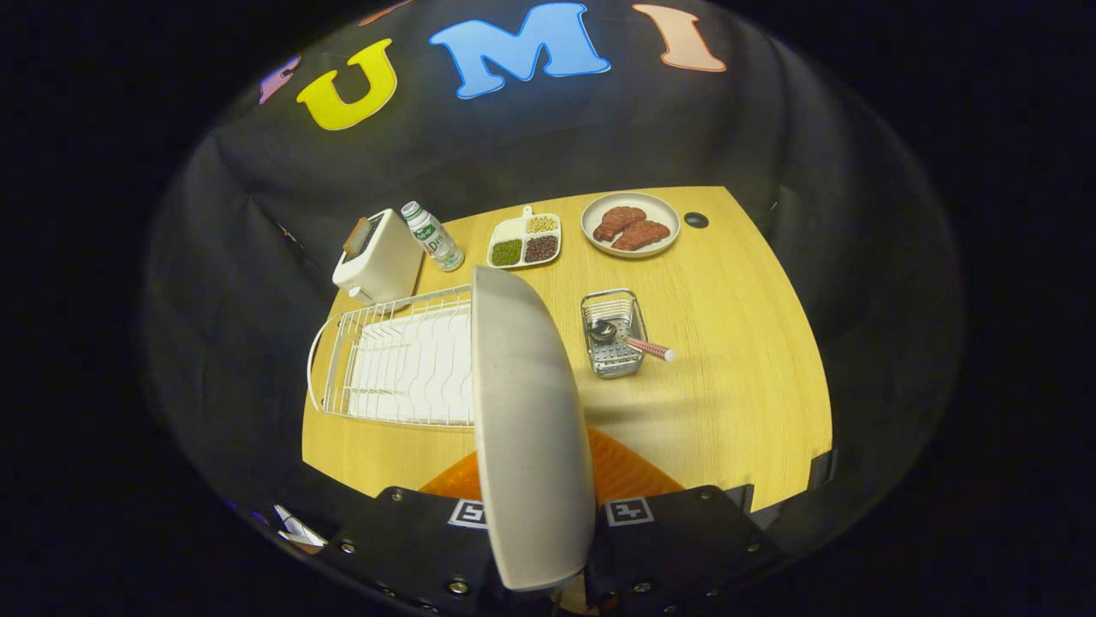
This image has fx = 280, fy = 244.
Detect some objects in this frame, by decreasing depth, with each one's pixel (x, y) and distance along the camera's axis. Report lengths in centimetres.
- white divided plate: [515, 228]; 59.3 cm
- brown meat piece: [616, 219]; 53.8 cm
- brown meat piece: [641, 233]; 50.3 cm
- white toaster: [386, 267]; 48.7 cm
- metal wire basket: [407, 361]; 48.2 cm
- white green bottle: [425, 226]; 46.8 cm
- spoon with red handle: [601, 332]; 40.0 cm
- metal wire basket: [614, 359]; 37.4 cm

